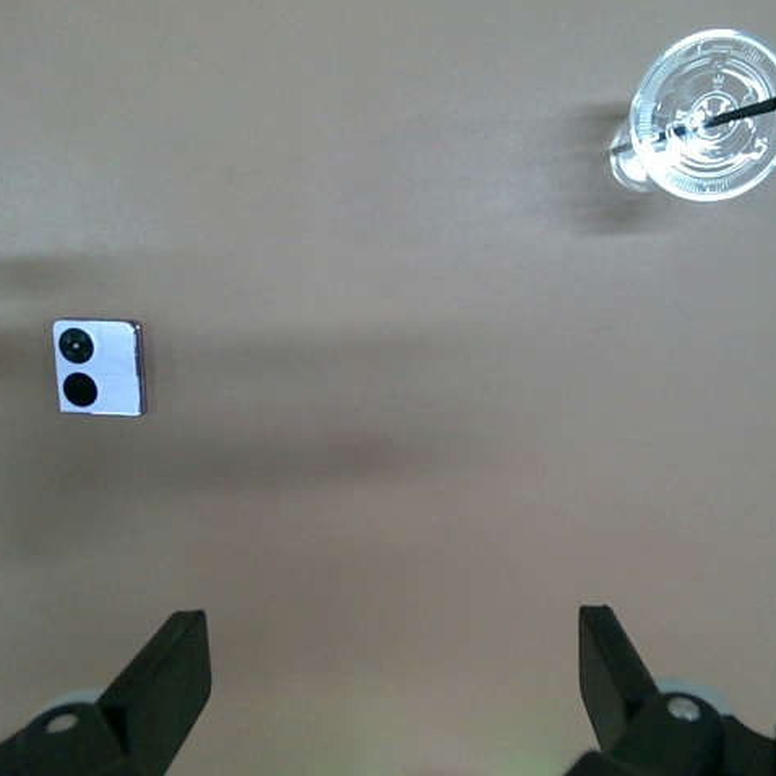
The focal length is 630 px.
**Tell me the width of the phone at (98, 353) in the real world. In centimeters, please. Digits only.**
7.9

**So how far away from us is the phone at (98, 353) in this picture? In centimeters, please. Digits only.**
55.1

